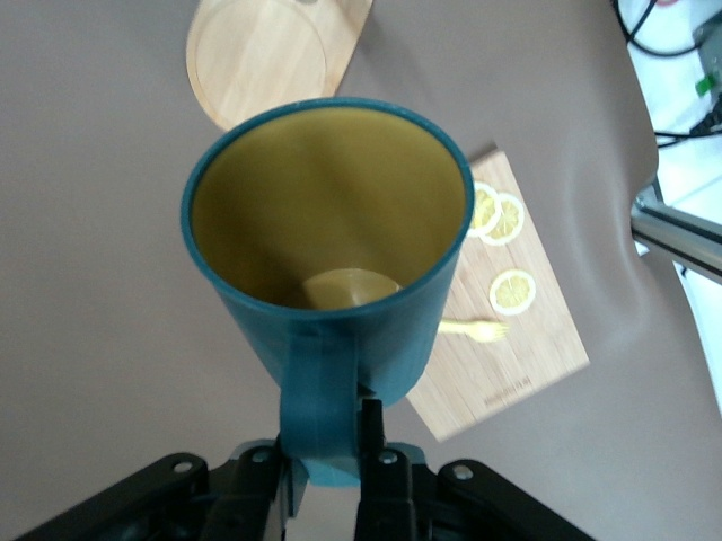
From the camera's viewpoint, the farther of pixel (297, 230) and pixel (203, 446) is pixel (203, 446).
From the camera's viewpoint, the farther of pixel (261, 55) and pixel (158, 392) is pixel (158, 392).
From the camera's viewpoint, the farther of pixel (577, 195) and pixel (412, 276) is pixel (577, 195).
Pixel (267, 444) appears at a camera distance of 12.5 centimetres.
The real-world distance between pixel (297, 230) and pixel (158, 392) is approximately 46.8 centimetres.
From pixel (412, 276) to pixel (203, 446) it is 52.0 centimetres.
